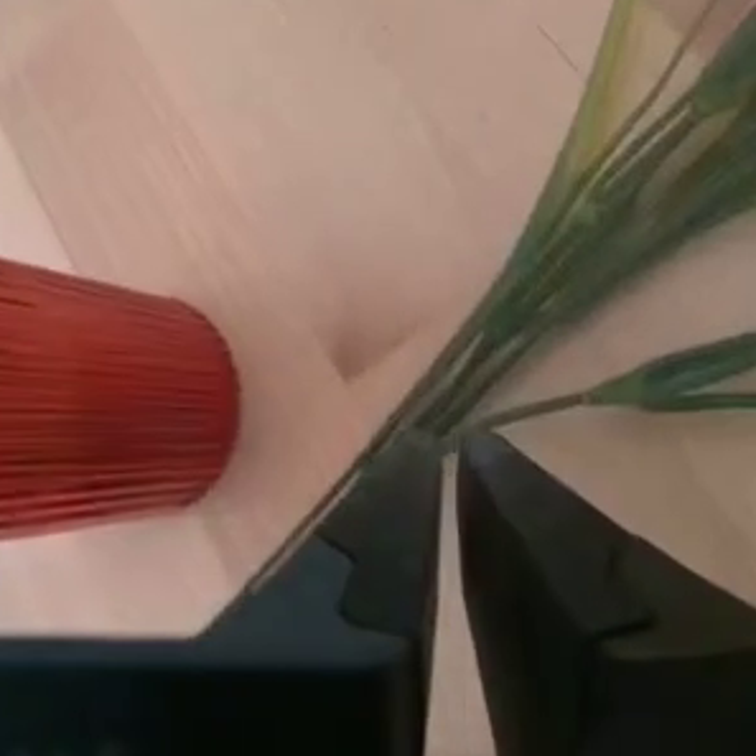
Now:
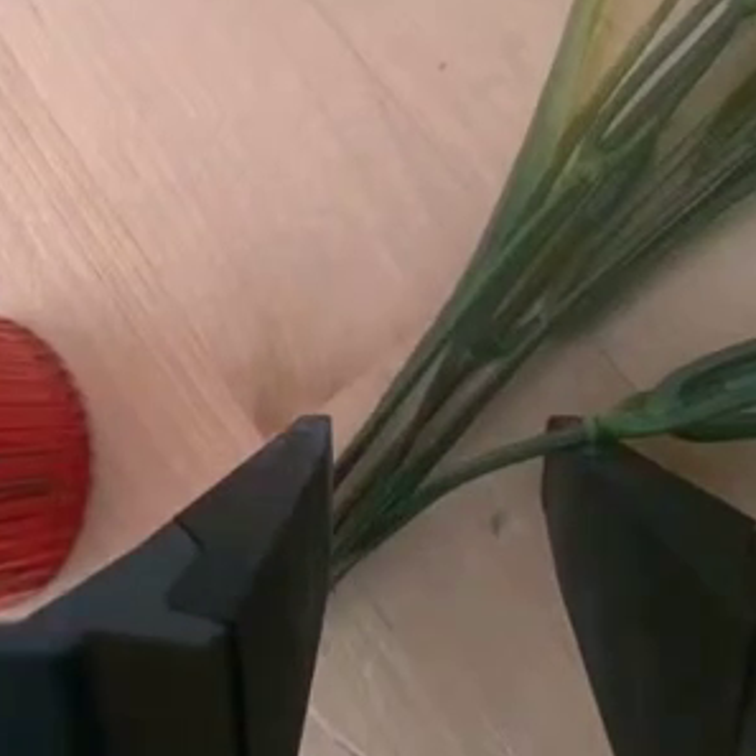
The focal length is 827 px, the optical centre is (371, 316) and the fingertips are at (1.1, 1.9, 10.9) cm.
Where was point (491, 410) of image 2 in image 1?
[514, 373]
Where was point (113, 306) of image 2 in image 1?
[236, 279]
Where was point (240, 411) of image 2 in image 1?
[325, 356]
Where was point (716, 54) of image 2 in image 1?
[679, 141]
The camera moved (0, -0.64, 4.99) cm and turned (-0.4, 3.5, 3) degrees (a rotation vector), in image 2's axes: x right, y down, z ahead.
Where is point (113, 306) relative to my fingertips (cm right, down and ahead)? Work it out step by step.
Match in image 1: (236, 279)
Lens distortion: small
With the camera's turn undone = (236, 279) rotated by (0.4, -3.5, -3) degrees = (182, 281)
Disparity in x = 182 - 113 = 69 px
Pixels from centre = 182 - 371 = -189 px
Depth = (focal length · move right - pixels from centre · move ahead) / disparity = (827 · 0 - (-189) · 4.99) / 69 = (0 - (-943.11)) / 69 = 943.11 / 69 = 13.7 cm
Right of the camera = (x - centre x) · depth / focal length = (113 - 371) · 13.7 / 827 = -4.3 cm
Down from the camera = (y - centre y) · depth / focal length = (306 - 316) · 13.7 / 827 = -0.2 cm
From the fingertips = (right, down, depth) - fingertips = (-4.3, -0.2, 13.7) - (1.1, 1.9, 10.9) = (-5.4, -2.1, 2.8) cm
Between the fingers? no
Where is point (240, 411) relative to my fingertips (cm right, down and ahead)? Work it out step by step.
Match in image 1: (325, 356)
Lens distortion: small
With the camera's turn undone = (325, 356) rotated by (0.4, -3.5, -3) degrees = (276, 354)
Disparity in y = 354 - 411 = -57 px
Pixels from centre = 354 - 316 = 38 px
Depth = (focal length · move down - pixels from centre · move ahead) / disparity = (827 · (-0.64) - 38 · 4.99) / (-57) = (-529.28 - 189.62) / (-57) = -718.9 / (-57) = 12.6 cm
Right of the camera = (x - centre x) · depth / focal length = (240 - 371) · 12.6 / 827 = -2.0 cm
Down from the camera = (y - centre y) · depth / focal length = (411 - 316) · 12.6 / 827 = 1.4 cm
From the fingertips = (right, down, depth) - fingertips = (-2.0, 1.4, 12.6) - (1.1, 1.9, 10.9) = (-3.1, -0.5, 1.7) cm
Between the fingers? no
